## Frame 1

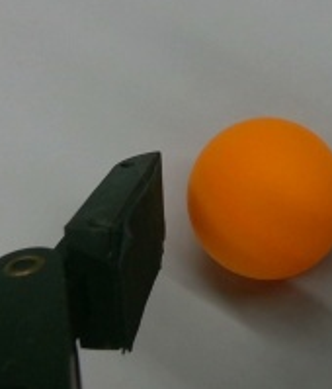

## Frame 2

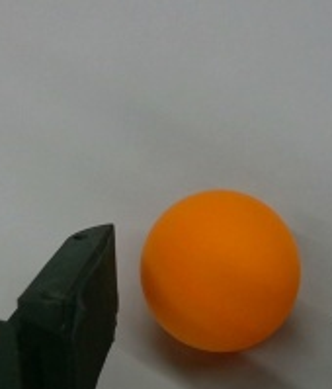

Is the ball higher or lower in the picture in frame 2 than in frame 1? Lower
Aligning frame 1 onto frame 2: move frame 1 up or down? Down
